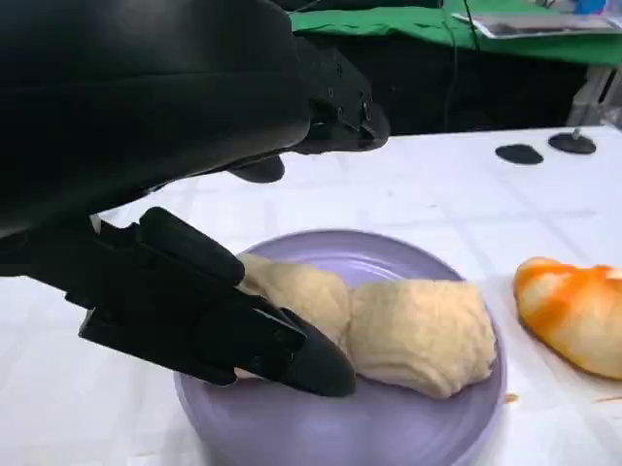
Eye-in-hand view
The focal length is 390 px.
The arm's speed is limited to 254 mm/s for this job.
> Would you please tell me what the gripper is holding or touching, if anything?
Apparently the left beige, bread-like piece
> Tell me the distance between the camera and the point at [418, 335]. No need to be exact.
0.20 metres
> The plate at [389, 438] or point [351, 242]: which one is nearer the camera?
The plate at [389, 438]
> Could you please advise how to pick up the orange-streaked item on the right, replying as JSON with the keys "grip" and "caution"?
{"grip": "close the fingers gently around its middle", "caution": "avoid squeezing hard, as it may be soft"}
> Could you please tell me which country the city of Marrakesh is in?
Morocco
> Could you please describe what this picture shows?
A black gripper reaches over a purple plate with beige, bread-like pieces on a white surface, with an orange-streaked item to the right and a green cloth in the background.
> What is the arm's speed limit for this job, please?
254 mm/s
